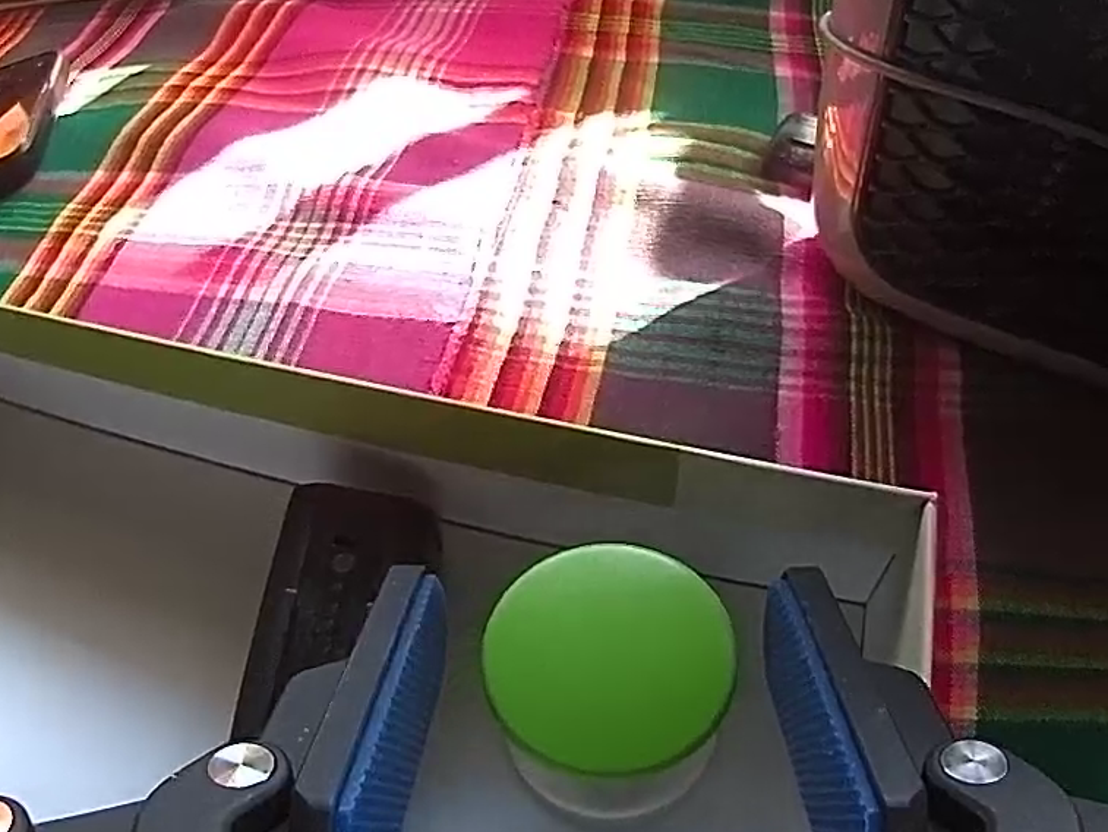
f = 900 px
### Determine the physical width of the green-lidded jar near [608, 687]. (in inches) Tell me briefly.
Roughly 1.3 in.

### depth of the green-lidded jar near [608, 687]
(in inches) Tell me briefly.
It's roughly 4.3 in from the lens.

